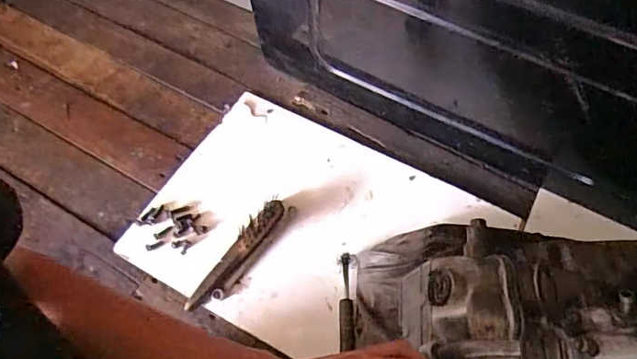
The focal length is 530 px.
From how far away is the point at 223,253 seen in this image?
2.626ft

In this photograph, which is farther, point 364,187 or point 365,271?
point 364,187

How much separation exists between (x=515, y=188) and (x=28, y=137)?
817 millimetres

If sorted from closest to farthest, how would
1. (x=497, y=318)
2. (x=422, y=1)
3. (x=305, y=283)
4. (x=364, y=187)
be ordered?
(x=497, y=318)
(x=422, y=1)
(x=305, y=283)
(x=364, y=187)

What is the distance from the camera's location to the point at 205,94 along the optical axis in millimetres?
962

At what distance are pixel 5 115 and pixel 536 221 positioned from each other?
90.7 cm

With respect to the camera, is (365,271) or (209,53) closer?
(365,271)

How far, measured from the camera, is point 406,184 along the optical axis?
2.813 ft

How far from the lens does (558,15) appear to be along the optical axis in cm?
59.4

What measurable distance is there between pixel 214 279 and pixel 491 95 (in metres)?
0.523

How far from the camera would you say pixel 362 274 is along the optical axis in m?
0.735

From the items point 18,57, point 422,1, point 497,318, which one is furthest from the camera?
point 18,57

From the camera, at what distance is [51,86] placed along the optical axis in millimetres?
981

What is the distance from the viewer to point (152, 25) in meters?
1.071

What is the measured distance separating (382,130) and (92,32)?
60.1 cm

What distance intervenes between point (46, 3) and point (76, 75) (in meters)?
0.213

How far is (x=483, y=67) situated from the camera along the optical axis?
839 mm

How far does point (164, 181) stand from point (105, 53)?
1.042ft

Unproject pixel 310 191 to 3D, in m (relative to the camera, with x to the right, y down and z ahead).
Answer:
(-0.013, 0.020, 0.860)

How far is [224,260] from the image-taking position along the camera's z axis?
0.778 m

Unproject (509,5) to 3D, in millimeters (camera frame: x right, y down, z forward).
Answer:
(223, -203, 615)

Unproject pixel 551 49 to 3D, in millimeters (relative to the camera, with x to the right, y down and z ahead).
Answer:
(281, -157, 637)
